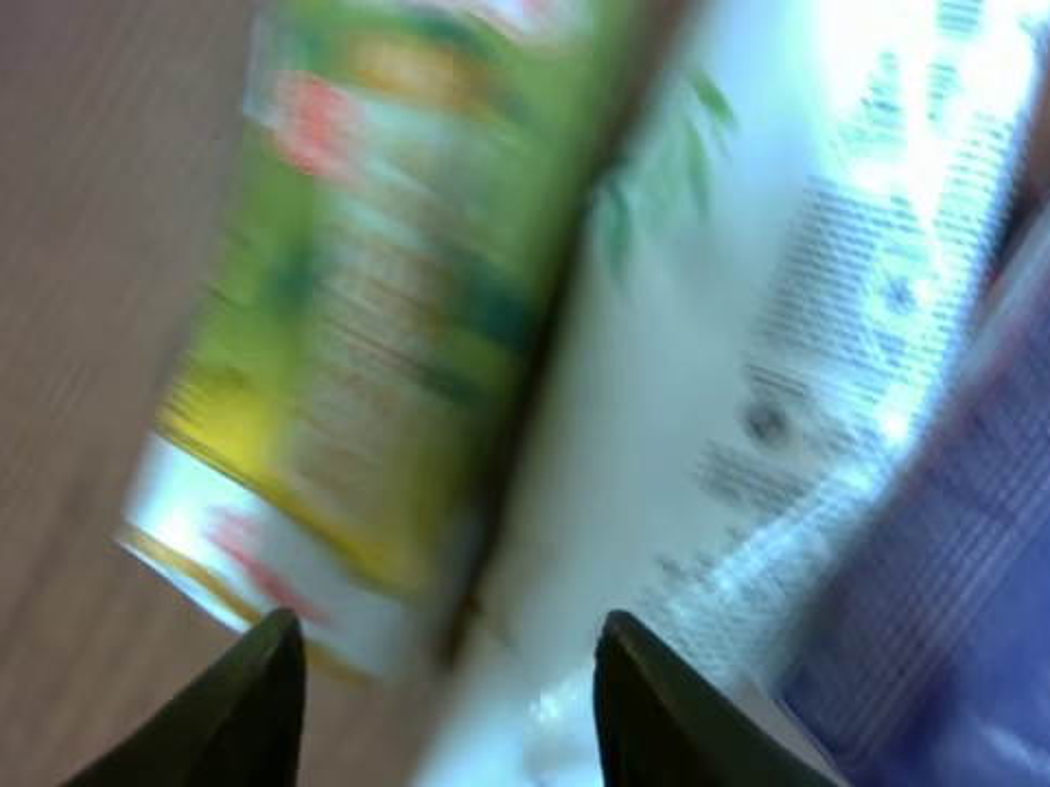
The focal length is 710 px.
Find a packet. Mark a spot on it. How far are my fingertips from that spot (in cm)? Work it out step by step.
Where the fingertips would meet: pixel (445, 650), depth ~ 9.5 cm
Packet: pixel (337, 368), depth ~ 13.0 cm
Forward = object depth - fingertip depth = 13.0 - 9.5 = 3.5 cm
Right of the fingertips ~ -2.0 cm
Down from the fingertips ~ -3.9 cm
Distance = sqrt(forward**2 + right**2 + down**2) = sqrt(3.5**2 + (-2.0)**2 + (-3.9)**2) = 5.6 cm
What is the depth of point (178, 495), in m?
0.136
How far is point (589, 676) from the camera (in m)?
0.123
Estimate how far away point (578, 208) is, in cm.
13.6
